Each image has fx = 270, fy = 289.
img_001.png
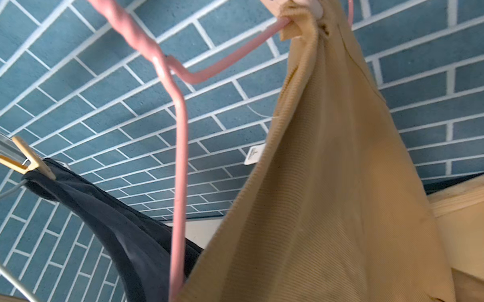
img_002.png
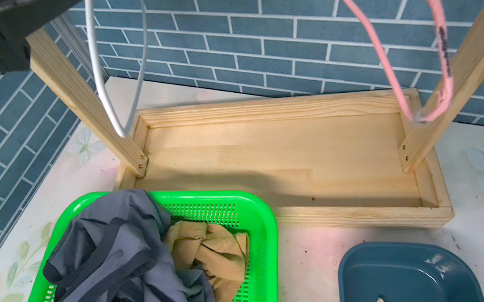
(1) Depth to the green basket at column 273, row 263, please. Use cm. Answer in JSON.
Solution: {"value_cm": 36.3}
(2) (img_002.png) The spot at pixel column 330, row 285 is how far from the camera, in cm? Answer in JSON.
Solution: {"value_cm": 42.8}
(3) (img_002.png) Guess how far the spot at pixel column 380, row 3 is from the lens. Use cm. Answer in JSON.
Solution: {"value_cm": 46.6}
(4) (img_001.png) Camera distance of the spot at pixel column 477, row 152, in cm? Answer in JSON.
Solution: {"value_cm": 40.1}
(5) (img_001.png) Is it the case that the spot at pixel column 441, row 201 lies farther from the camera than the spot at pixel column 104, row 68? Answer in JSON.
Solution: {"value": true}
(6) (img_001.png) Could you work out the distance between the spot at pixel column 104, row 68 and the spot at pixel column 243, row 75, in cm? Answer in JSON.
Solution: {"value_cm": 19.9}
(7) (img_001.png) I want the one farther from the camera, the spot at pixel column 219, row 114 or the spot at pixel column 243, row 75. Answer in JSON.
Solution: {"value": "spot at pixel column 219, row 114"}
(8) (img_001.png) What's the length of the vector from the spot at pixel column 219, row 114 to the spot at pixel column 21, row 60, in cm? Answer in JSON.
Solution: {"value_cm": 30.4}
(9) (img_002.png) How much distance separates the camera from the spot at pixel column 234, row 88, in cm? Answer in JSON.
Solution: {"value_cm": 69.4}
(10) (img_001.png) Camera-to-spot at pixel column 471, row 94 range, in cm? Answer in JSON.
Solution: {"value_cm": 33.8}
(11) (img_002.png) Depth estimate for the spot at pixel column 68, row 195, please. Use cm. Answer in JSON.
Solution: {"value_cm": 58.6}
